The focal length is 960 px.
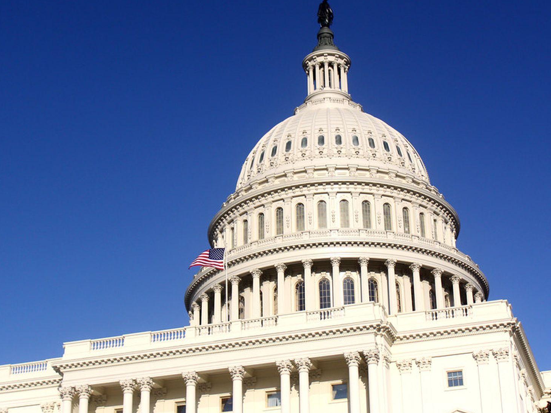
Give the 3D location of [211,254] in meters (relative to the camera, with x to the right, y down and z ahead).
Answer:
(-4.75, 3.58, 71.79)

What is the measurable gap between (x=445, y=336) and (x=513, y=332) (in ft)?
13.9

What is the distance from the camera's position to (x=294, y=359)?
58862 mm

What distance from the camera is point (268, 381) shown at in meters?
61.4

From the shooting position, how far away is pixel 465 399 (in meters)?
57.8

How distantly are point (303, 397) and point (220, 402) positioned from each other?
23.4 feet

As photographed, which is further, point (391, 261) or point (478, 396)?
point (391, 261)

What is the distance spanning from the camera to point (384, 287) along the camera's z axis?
79.7 meters

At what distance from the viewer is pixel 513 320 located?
5830 cm

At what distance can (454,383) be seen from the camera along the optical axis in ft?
193

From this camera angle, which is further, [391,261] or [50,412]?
[391,261]

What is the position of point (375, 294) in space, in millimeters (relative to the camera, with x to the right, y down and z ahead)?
(8270, 7275, 79514)

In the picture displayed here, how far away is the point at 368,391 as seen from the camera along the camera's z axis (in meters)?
58.0

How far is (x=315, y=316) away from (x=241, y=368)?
566 cm

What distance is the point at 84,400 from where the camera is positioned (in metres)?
62.3

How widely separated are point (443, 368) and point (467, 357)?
5.38ft

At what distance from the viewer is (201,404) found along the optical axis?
204ft

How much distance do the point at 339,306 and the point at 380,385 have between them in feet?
51.9

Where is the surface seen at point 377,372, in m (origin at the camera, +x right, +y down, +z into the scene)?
(6.03, 9.85, 56.95)

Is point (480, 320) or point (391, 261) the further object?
point (391, 261)

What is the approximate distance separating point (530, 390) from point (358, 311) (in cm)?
1513
